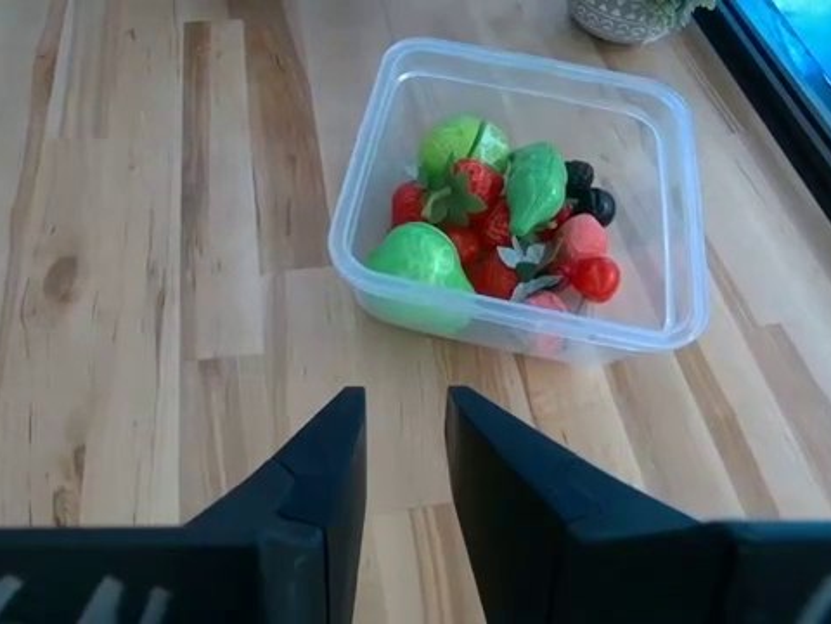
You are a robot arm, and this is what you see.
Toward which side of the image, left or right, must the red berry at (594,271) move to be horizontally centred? left
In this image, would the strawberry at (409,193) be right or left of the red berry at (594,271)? left
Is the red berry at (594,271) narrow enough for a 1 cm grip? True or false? False.
